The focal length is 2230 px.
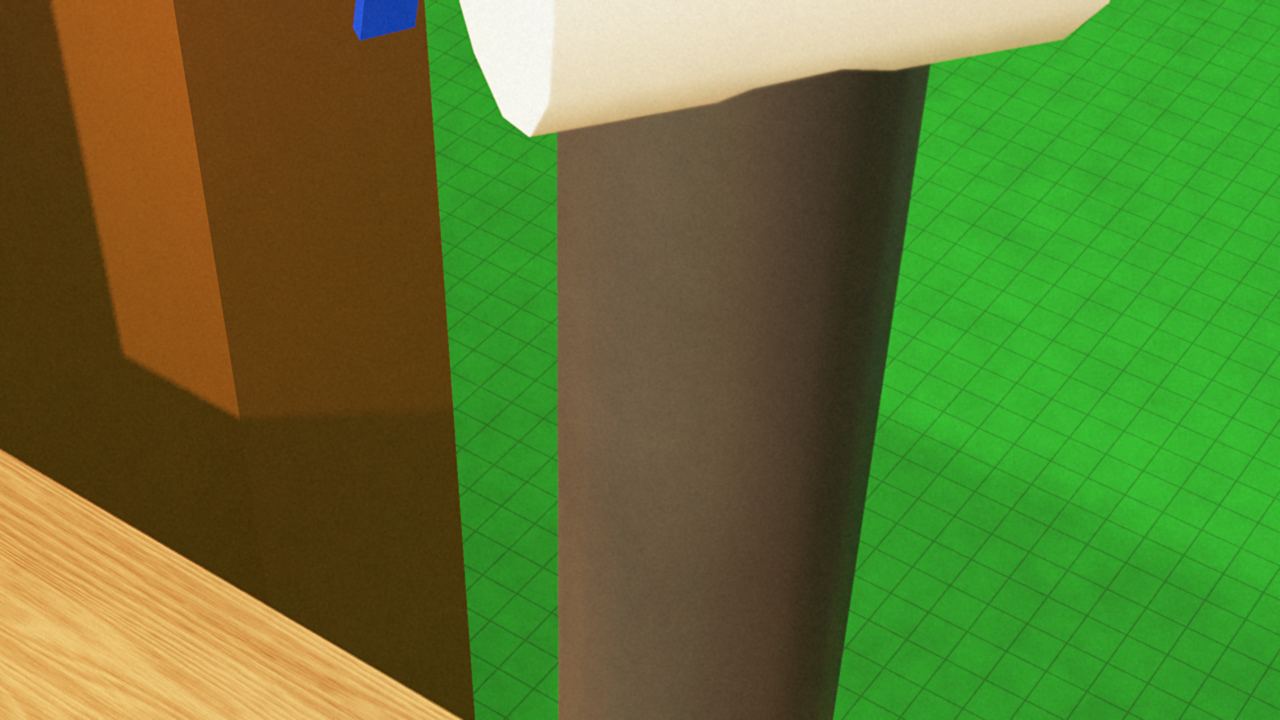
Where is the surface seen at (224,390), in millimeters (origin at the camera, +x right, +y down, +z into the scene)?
(-256, 19, 1373)

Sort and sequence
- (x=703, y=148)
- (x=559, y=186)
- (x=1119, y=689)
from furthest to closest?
(x=1119, y=689), (x=559, y=186), (x=703, y=148)

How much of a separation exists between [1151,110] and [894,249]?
2.248 m

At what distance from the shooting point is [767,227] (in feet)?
1.350

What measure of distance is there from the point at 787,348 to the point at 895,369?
185.2cm

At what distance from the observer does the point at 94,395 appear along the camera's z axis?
4.846ft

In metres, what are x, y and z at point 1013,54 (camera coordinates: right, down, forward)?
(0.451, -0.369, 2.691)

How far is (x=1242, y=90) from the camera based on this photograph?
2.639 metres

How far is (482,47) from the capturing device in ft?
1.340

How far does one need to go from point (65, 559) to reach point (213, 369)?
278mm

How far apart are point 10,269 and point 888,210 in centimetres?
111.8

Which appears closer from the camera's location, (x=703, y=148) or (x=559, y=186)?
(x=703, y=148)

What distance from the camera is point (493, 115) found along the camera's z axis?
102.11 inches

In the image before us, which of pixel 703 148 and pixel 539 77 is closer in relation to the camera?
pixel 539 77

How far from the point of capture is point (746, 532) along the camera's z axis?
47.5cm

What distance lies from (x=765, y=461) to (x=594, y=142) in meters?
0.084

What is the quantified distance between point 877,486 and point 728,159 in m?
1.771

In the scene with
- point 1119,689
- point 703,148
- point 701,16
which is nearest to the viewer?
point 701,16

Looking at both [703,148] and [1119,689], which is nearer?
[703,148]

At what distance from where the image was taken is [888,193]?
42.2 centimetres

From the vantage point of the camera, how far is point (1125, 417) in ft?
7.295

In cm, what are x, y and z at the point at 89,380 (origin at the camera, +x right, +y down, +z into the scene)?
(-36.3, 1.4, 146.9)

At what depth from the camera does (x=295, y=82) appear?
1.292m
